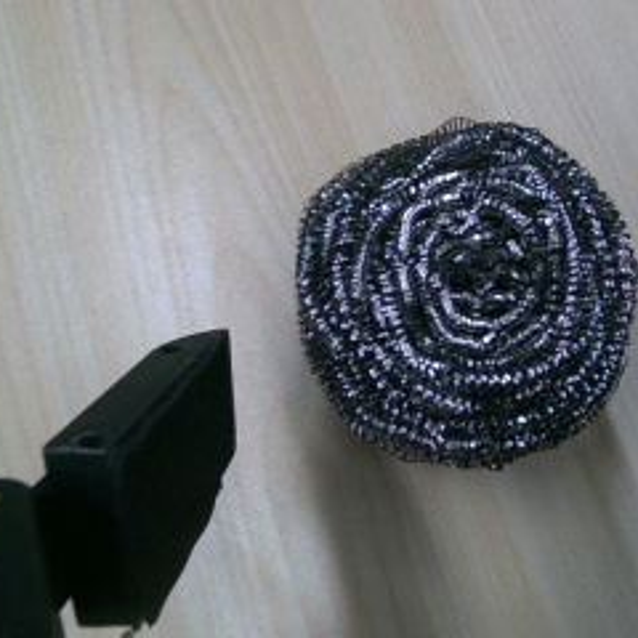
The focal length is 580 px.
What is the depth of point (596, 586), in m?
0.117
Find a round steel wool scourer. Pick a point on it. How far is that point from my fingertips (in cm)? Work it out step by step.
Where the fingertips would meet: at (440, 352), depth ≈ 11.2 cm
Round steel wool scourer: at (469, 267), depth ≈ 8.9 cm
Forward = object depth - fingertip depth = 8.9 - 11.2 = -2.3 cm
Right of the fingertips ≈ 0.3 cm
Down from the fingertips ≈ -1.4 cm
Total distance = √(forward² + right² + down²) = √((-2.3)² + 0.3² + (-1.4)²) = 2.7 cm
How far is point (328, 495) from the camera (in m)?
0.123
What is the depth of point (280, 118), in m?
0.137
